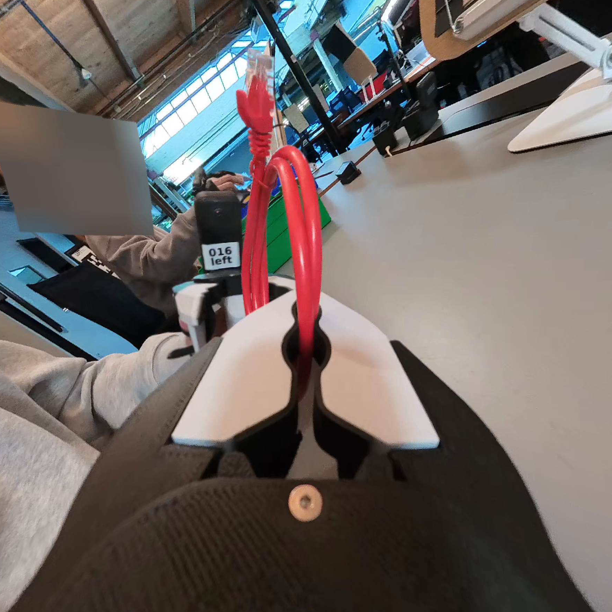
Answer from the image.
Depth-wise, which is further back, the spot at column 409, row 65 or the spot at column 456, row 286? Use a full sentence. Looking at the spot at column 409, row 65 and the spot at column 456, row 286, the one further back is the spot at column 409, row 65.
Depth-wise, which is further back, the spot at column 113, row 555 or the spot at column 554, row 213? Use a full sentence. Looking at the spot at column 113, row 555 and the spot at column 554, row 213, the one further back is the spot at column 554, row 213.
Depth-wise, which is further back, the spot at column 266, row 466 or the spot at column 578, row 311? Use a full sentence. Looking at the spot at column 266, row 466 and the spot at column 578, row 311, the one further back is the spot at column 266, row 466.
Give an estimate of the distance between the spot at column 578, row 311 and the spot at column 554, row 213. In cm, please. Use a full sentence. The direct distance between the spot at column 578, row 311 and the spot at column 554, row 213 works out to 10.7 centimetres.
please estimate depth for the spot at column 396, row 84
In cm, please. Use a full sentence. The depth of the spot at column 396, row 84 is 202.3 centimetres.
